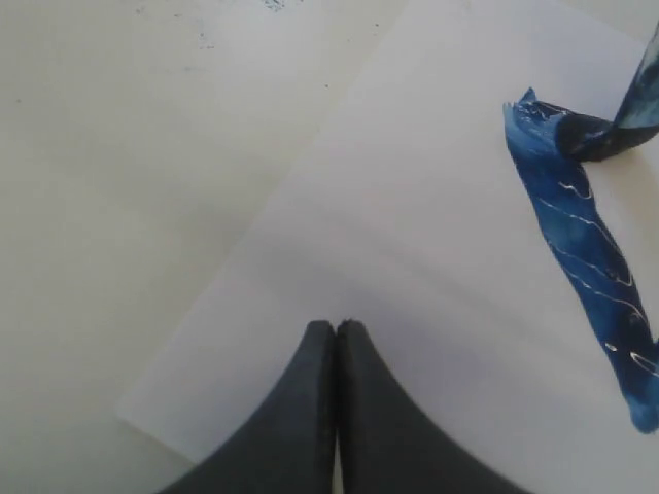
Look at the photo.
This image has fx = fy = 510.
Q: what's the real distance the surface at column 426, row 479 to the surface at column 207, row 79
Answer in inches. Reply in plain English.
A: 5.5 inches or so.
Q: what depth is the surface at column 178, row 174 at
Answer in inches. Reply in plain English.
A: 5.9 inches, roughly.
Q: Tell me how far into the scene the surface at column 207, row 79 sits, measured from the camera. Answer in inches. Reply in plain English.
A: Somewhere near 6.5 inches.
